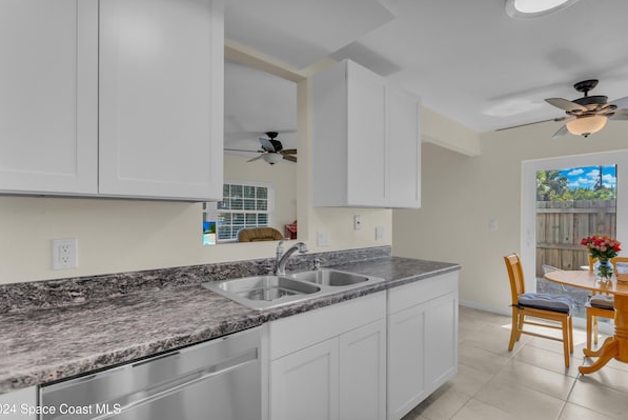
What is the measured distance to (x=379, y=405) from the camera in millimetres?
1751

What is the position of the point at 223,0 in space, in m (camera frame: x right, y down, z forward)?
(-0.41, -0.95, 1.43)

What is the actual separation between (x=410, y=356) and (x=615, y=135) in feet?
10.9

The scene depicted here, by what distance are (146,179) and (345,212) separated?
1.55m

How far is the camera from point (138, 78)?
122cm

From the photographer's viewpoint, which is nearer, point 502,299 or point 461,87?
point 461,87

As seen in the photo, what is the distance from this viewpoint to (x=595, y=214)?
350 centimetres

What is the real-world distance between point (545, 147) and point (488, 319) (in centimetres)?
216

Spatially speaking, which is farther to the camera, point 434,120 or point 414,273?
point 434,120

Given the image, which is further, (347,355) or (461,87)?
(461,87)

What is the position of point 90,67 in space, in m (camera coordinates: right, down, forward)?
(-0.79, -0.50, 1.12)

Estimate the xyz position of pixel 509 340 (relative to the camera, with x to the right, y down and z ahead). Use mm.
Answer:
(1976, 1316, 3243)

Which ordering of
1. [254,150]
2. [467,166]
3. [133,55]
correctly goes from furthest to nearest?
[254,150] → [467,166] → [133,55]

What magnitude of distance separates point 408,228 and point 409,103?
3041mm

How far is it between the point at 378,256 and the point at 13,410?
7.70 ft

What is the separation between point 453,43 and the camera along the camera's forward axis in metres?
2.09

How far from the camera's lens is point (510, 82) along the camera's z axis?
2.68 meters

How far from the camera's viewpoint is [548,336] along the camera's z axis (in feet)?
10.3

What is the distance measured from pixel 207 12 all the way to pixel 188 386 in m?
1.48

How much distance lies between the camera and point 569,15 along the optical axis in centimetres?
176

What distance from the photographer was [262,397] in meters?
1.24

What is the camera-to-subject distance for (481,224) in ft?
14.2

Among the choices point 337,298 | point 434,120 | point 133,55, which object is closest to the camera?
point 133,55
